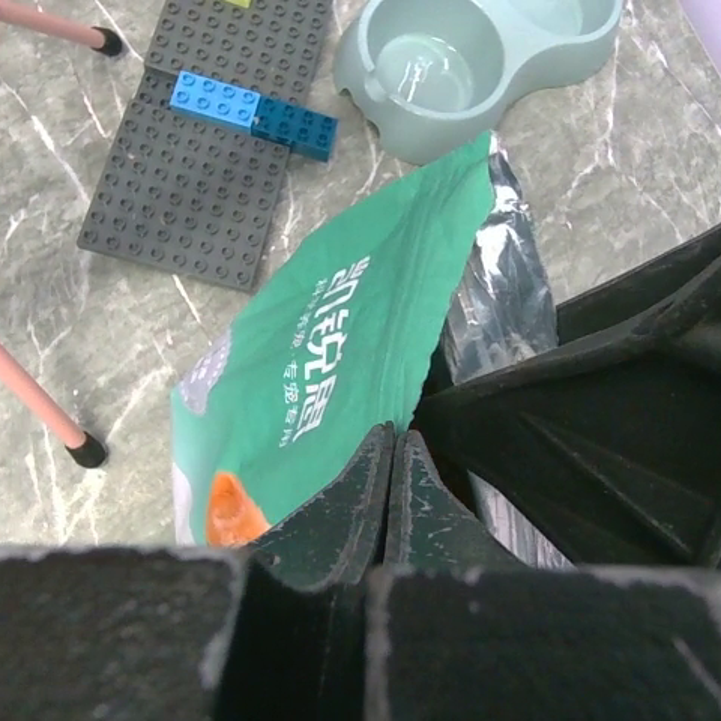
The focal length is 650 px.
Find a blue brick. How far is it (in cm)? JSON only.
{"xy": [209, 98], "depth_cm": 51.0}
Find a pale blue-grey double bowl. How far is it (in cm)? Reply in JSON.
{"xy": [439, 59], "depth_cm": 59.8}
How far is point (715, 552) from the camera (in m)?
0.12
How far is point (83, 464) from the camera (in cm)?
45.3
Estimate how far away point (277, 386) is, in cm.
20.5
